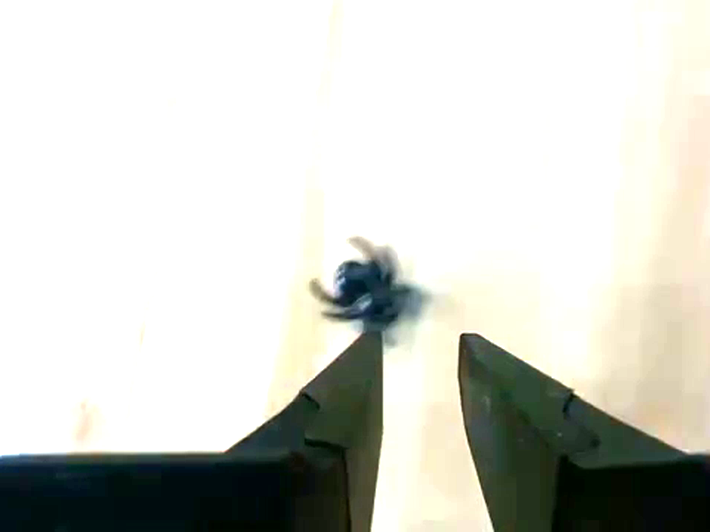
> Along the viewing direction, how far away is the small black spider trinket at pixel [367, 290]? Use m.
0.142
